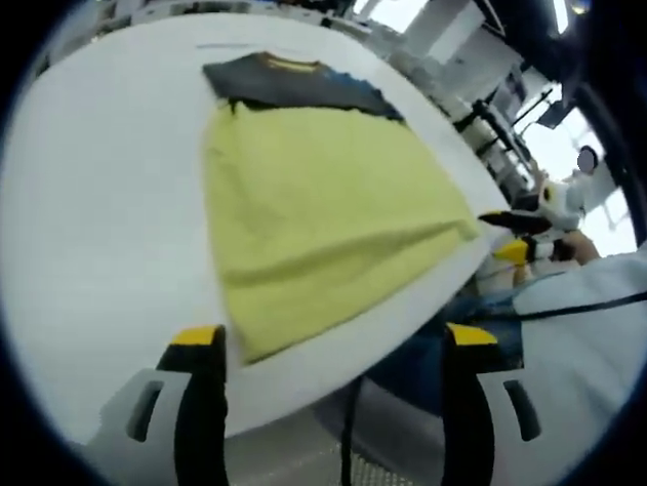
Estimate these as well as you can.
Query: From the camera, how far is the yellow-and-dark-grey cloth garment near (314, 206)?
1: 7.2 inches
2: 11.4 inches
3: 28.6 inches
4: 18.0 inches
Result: 1: 7.2 inches
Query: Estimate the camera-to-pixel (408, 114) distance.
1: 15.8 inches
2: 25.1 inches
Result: 1: 15.8 inches
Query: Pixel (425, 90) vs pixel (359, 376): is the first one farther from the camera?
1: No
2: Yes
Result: 2: Yes
